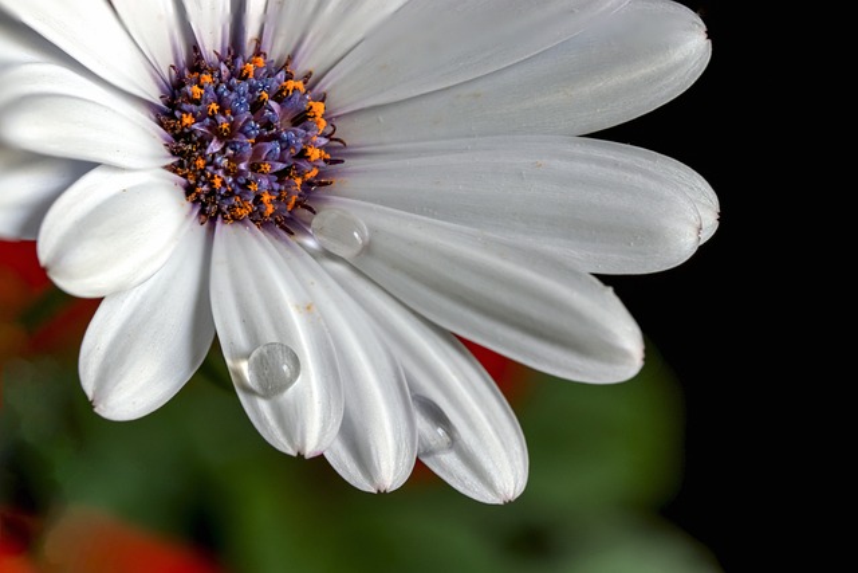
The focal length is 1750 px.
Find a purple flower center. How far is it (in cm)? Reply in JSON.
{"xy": [247, 138], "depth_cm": 12.0}
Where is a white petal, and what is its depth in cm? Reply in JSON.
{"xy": [546, 195], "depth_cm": 11.3}
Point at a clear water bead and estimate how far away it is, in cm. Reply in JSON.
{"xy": [432, 427], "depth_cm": 11.1}
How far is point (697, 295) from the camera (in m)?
0.151
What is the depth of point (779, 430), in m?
0.153
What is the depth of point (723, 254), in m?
0.150
